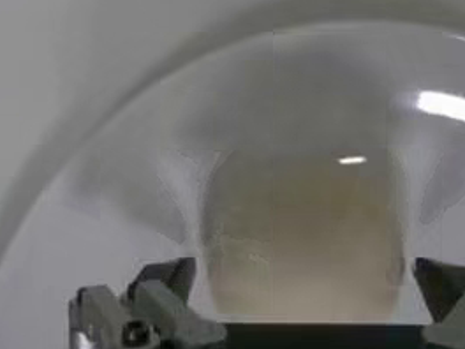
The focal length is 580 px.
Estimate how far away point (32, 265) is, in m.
0.226
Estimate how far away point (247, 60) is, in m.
0.232
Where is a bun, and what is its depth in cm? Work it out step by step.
Position in the image: (300, 231)
Edges: (201, 235), (404, 235)
Span in the image = 404 - 201 = 203 px
True span: about 8.8 cm
Distance from the camera = focal length * true span / span in the image = 580 * 8.8 / 203 = 25.1 cm
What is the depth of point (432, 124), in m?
0.249
